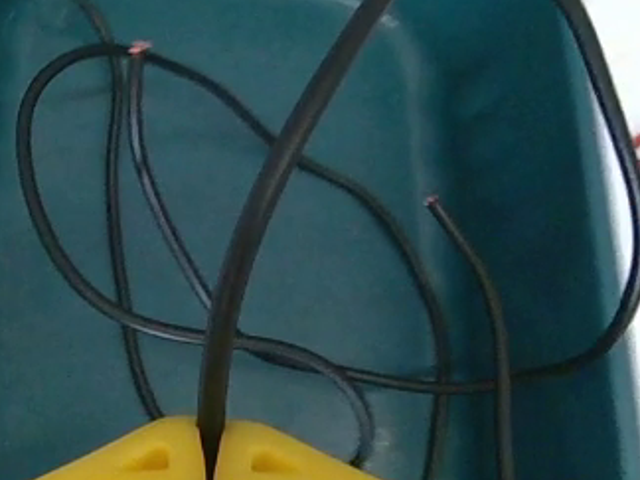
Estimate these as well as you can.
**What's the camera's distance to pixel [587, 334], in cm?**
20 cm

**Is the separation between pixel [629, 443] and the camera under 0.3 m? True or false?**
True

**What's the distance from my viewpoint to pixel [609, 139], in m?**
0.20 m

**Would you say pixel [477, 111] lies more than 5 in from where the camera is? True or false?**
True

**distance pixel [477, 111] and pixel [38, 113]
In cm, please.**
13 cm

